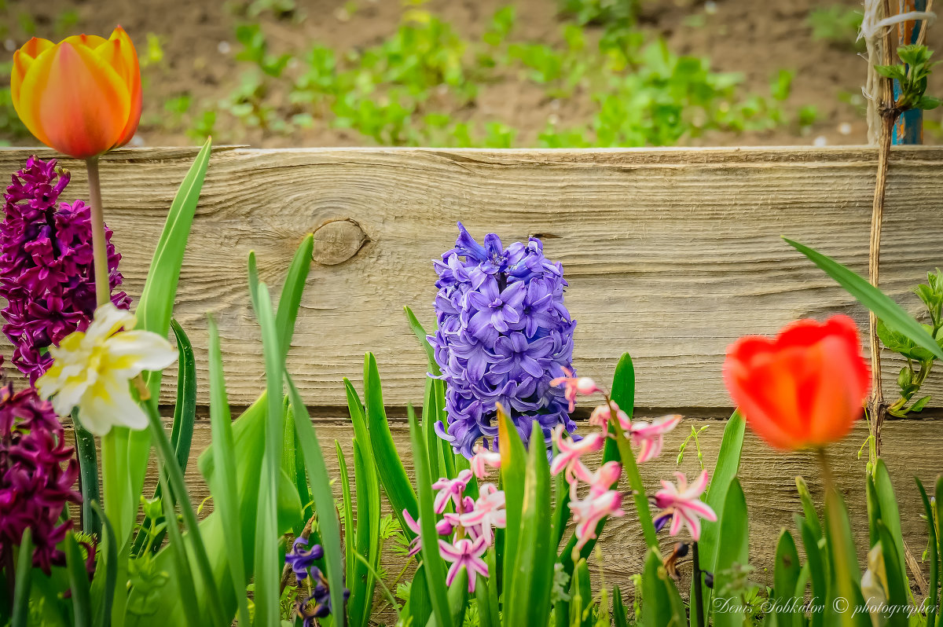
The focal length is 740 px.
Query: Depth estimate for the blue-violet hyacinth bloom @ <500, 339>, please. Use inches. No need to be exact.
Result: It's 16 in away.
Query: How much distance separates the camera from the tulip stem @ <98, 232> in inches? No need to be exact.
Result: Somewhere near 15 in.
Query: ok so the point at <369, 449> and the point at <917, 423>, which one is further away from the camera in this shot
Result: My answer is the point at <917, 423>.
Query: between the point at <809, 354> and the point at <42, 214> which is further from camera
Result: That would be the point at <42, 214>.
Query: the depth at the green leaf @ <159, 317> in inches? No need to be exact.
Result: Maybe 16 in.
Query: Give an estimate of the distance between the point at <809, 354> and the green leaf @ <159, 317>. Use inches. No need to be exact.
Result: About 12 in apart.
Query: Roughly how far is the tulip stem @ <98, 232> from the blue-violet hyacinth bloom @ <500, 339> in the actual scene in inches? No need to be exact.
Result: The distance is about 8 in.
